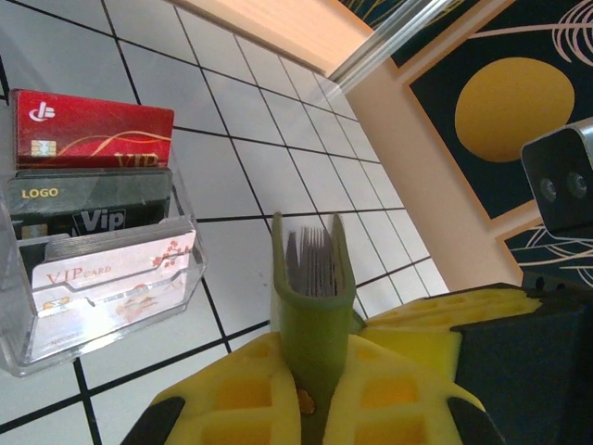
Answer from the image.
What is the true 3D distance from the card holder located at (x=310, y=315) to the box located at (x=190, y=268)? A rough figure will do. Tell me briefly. About 19 centimeters, straight-line.
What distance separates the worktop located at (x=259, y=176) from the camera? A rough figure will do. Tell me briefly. The depth is 41 centimeters.
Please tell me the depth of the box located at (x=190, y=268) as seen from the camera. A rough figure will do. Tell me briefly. About 24 centimeters.
